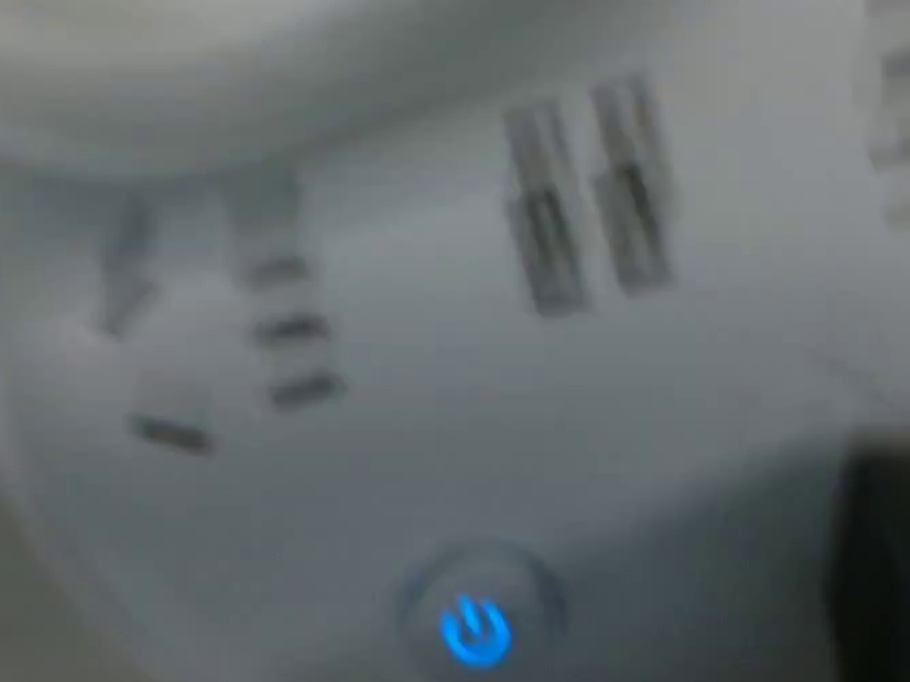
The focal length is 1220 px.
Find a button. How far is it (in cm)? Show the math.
Position in the image: (482, 617)
Opposite edges: (403, 628), (561, 595)
Apparent size = √((561 - 403)² + (628 - 595)²) = 161 px
Real size ≈ 1.6 cm
Depth = focal length × real size / apparent size = 1220 × 1.6 / 161 = 12.1 cm
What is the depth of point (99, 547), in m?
0.125
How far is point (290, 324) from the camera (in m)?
0.123
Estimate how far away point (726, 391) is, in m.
0.122
